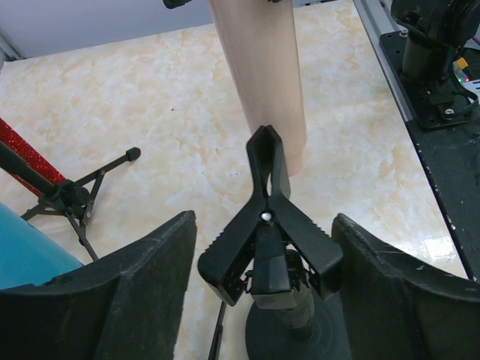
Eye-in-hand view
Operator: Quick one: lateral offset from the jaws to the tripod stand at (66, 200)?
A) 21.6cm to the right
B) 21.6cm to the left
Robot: B)
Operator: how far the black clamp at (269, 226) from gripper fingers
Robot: 2.7cm
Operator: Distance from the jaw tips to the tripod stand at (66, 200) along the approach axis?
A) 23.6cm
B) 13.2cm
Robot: B)
